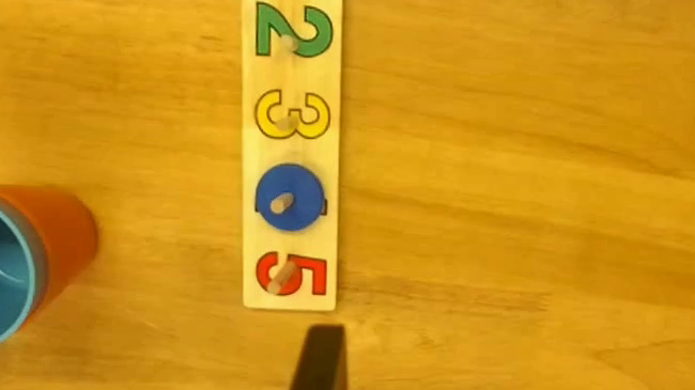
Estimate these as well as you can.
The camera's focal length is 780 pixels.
Let's figure out how wide the blue disc at [288, 178] is. (Unit: m) Roughly is fine. Digits only. -> 0.04
Please report the distance between the lens and the blue disc at [288, 178]. (Unit: m) Roughly is fine. Digits only. -> 0.44
